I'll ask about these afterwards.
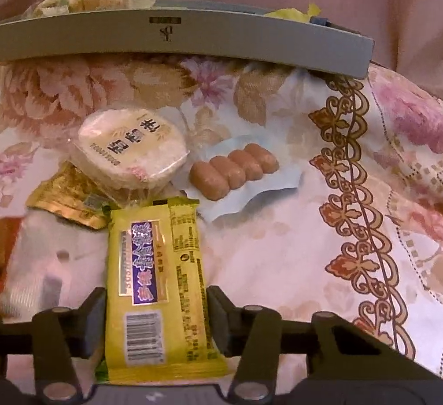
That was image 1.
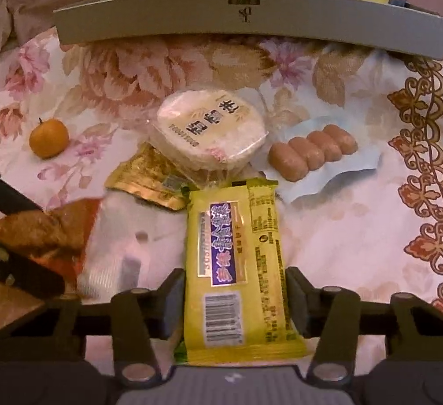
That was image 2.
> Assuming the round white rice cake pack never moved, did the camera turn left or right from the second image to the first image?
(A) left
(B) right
B
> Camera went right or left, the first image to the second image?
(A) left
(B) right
A
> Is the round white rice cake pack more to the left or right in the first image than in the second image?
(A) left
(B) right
A
